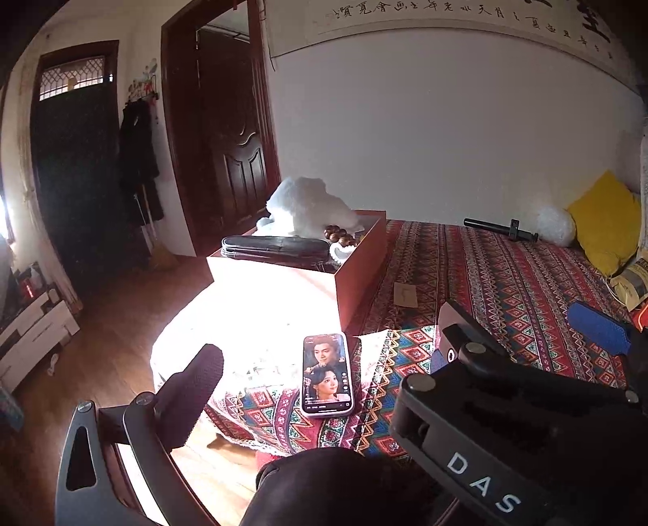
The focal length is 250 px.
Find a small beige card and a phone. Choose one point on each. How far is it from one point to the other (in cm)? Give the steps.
Small beige card: at (403, 293), depth ≈ 50.1 cm
Phone: at (327, 389), depth ≈ 32.8 cm
Difference across the image ≈ 20.3 cm
Depth difference = 50.1 − 32.8 = 17.3 cm
Straight-line distance = √(difference across the image² + depth difference²) = √(20.3² + 17.3²) = 26.7 cm
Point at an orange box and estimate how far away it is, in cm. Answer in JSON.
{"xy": [316, 302], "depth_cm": 40.5}
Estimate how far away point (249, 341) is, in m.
0.44
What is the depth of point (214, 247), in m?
1.84
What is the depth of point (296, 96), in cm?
89.5
